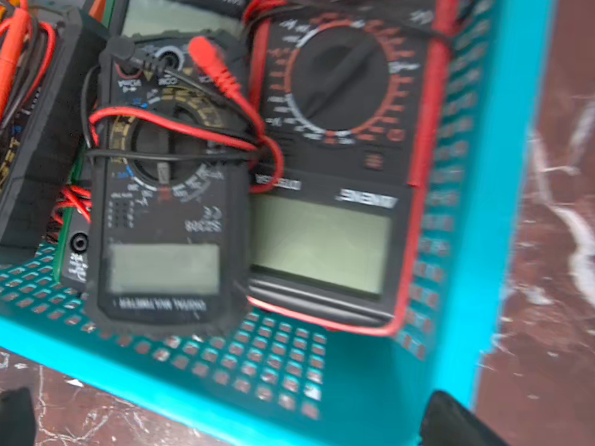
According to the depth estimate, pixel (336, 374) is 22.7 cm from the camera.
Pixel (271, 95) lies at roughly 18.8 cm from the camera.
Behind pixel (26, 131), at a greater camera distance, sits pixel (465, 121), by 3.3 cm.
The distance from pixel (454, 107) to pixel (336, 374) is 13.7 cm.
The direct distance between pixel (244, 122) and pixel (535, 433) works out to 24.1 cm.
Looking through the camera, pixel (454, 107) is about 20.3 cm away.
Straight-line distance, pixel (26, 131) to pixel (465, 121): 19.5 cm.
